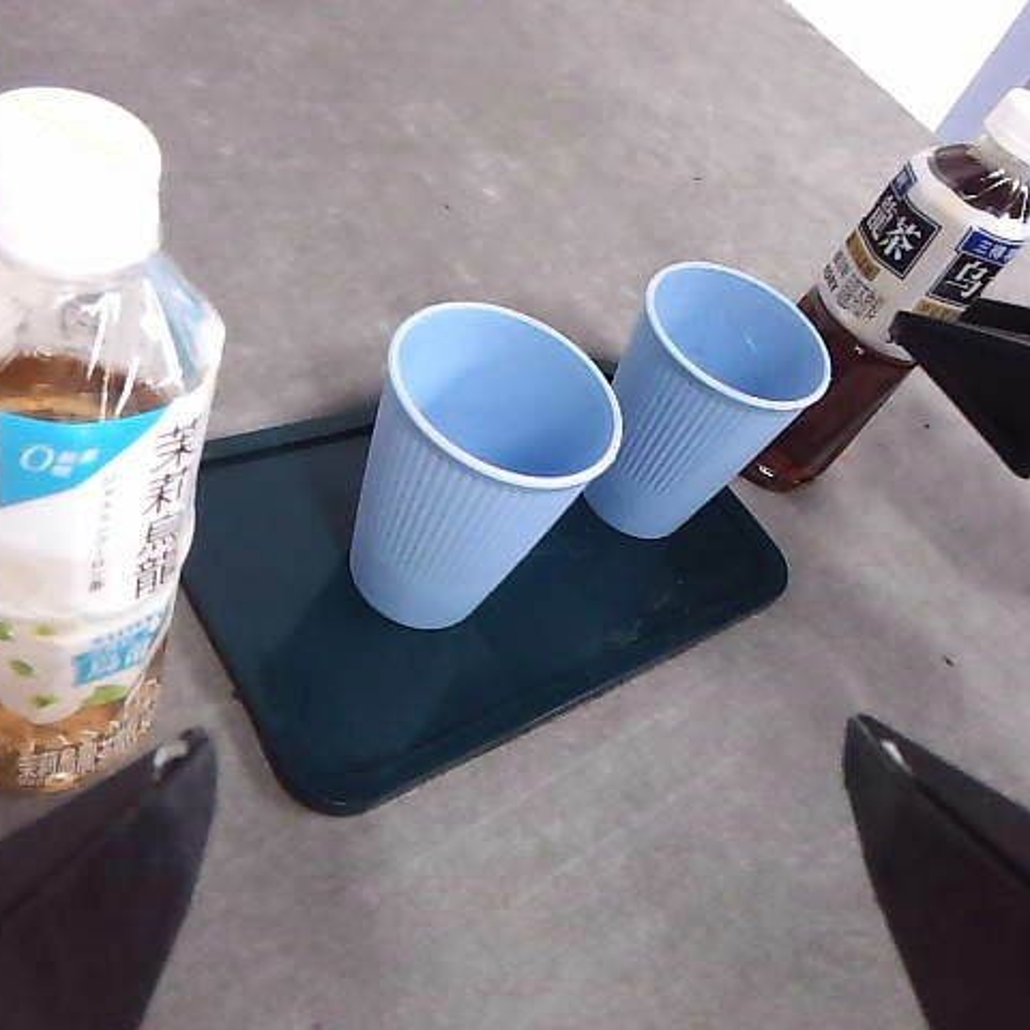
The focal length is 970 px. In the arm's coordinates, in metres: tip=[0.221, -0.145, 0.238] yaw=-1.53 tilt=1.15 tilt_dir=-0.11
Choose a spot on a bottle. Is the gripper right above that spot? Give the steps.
Bottle: at (52, 355)
Where the gripper would land: below the picture
Error right in the picture ~ -0.087 m
Error up in the picture ~ 0.087 m
Picture right, in the arm's axes = (cos(yaw), sin(yaw)) = (cos(-1.53), sin(-1.53)) = (0.041, -0.999)
Picture up, in the arm's axes = (-sin(yaw), cos(yaw)) = (0.999, 0.041)
Move = error right * picture right + error up * picture up = -0.087 * (0.041, -0.999) + 0.087 * (0.999, 0.041) = (0.083, 0.090) m
Target = tip + move = (0.221, -0.145) + (0.083, 0.090) = (0.304, -0.055) m
Distance to move = sqrt(0.083**2 + 0.090**2) = 0.122 m
Lined up (within 0.02 m)? 0.122 >= 0.02, so no
